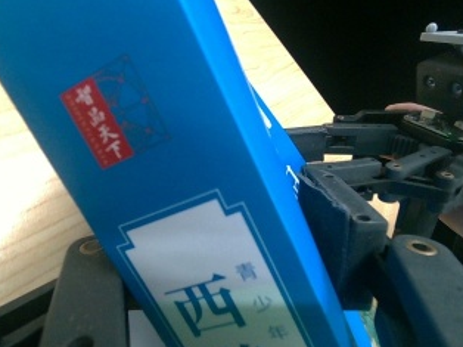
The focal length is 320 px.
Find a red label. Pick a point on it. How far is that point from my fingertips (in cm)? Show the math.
Where the fingertips would meet: at (229, 195), depth ≈ 11.4 cm
Red label: at (83, 99), depth ≈ 5.2 cm
Forward = object depth - fingertip depth = 5.2 - 11.4 = -6.2 cm
Right of the fingertips ≈ -2.9 cm
Down from the fingertips ≈ -2.0 cm
Total distance = sqrt(forward^2 + right^2 + down^2) = sqrt((-6.2)^2 + (-2.9)^2 + (-2.0)^2) = 7.1 cm
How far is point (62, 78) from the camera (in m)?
0.051
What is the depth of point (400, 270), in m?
0.061
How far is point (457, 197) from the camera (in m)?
0.163
